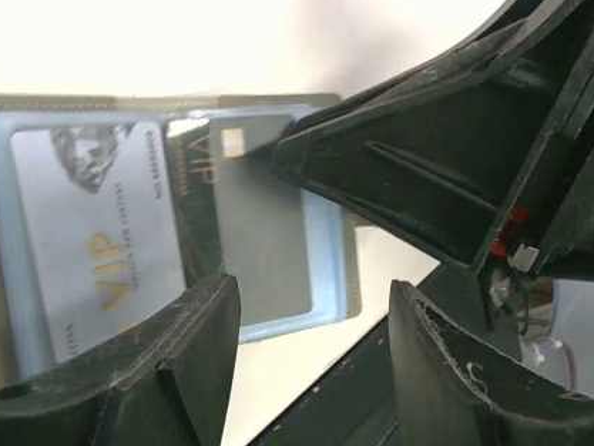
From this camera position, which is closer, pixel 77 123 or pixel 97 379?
pixel 97 379

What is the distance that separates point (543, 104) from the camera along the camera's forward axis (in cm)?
16.2

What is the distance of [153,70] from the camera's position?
21.3cm

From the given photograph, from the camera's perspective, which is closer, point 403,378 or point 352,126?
point 403,378

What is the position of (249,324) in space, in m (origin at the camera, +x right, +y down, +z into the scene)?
(-0.018, 0.040, 0.223)

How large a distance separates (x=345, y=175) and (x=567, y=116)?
0.073 meters

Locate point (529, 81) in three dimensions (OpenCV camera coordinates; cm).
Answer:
(6.8, -4.1, 15.8)

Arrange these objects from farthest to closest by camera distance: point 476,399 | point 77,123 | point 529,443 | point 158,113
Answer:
point 158,113
point 77,123
point 476,399
point 529,443

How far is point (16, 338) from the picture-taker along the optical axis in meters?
0.177

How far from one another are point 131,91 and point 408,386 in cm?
15.4

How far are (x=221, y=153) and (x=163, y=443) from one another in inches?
6.01

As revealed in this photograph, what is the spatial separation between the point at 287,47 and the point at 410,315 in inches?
7.26

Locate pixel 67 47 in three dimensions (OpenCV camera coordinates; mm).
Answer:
(-77, -59, 191)

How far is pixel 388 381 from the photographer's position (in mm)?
324

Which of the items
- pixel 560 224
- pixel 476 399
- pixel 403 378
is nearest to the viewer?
pixel 476 399

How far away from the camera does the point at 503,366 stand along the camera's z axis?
84mm

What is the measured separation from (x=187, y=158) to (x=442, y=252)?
3.99 inches

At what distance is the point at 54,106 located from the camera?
0.187 meters

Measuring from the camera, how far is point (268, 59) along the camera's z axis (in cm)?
25.3

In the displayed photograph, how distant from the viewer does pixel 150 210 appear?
0.204 meters

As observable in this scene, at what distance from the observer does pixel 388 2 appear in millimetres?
315

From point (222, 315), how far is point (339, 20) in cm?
20.7

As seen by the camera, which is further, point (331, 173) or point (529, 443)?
point (331, 173)
